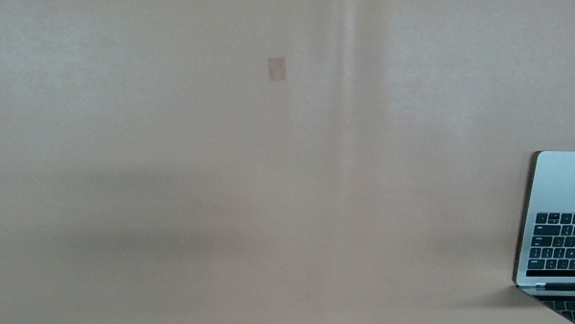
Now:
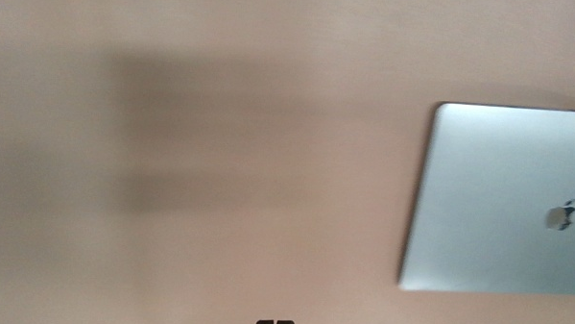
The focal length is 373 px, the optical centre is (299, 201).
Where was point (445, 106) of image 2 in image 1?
[540, 153]
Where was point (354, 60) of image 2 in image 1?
[484, 127]
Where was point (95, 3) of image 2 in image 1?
[335, 101]
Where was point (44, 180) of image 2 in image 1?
[280, 211]
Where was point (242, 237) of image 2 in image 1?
[406, 249]
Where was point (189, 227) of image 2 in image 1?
[370, 242]
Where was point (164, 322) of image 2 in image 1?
[341, 321]
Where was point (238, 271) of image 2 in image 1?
[400, 276]
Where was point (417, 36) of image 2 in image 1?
[522, 112]
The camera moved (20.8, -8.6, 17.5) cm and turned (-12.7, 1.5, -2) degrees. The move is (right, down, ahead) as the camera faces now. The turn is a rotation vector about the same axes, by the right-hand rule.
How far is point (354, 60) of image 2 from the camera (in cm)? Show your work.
In image 1: (484, 127)
Lens distortion: small
With the camera's turn undone = (484, 127) rotated by (12.7, -1.5, 2) degrees = (488, 44)
Shift in x = 488 - 354 = 134 px
Pixels from centre = 488 - 299 = 189 px
Depth = (focal length · move right - pixels from centre · move ahead) / shift = (373 · 20.8 - 189 · 17.5) / 134 = (7758.4 - 3307.5) / 134 = 4450.9 / 134 = 33.2 cm
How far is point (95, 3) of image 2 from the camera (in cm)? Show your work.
In image 1: (335, 101)
Lens distortion: small
With the camera's turn undone = (335, 101) rotated by (12.7, -1.5, 2) degrees = (333, 7)
Shift in x = 333 - 95 = 238 px
Pixels from centre = 333 - 299 = 34 px
Depth = (focal length · move right - pixels from centre · move ahead) / shift = (373 · 20.8 - 34 · 17.5) / 238 = (7758.4 - 595) / 238 = 7163.4 / 238 = 30.1 cm
